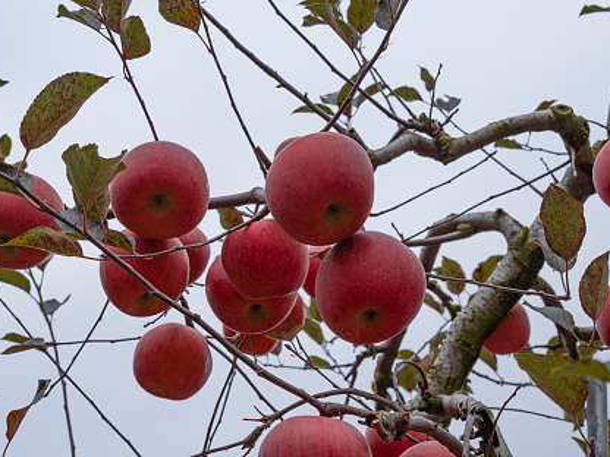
The physical width of the ripe apple seen at [320, 188] comes out to 3.3 inches.
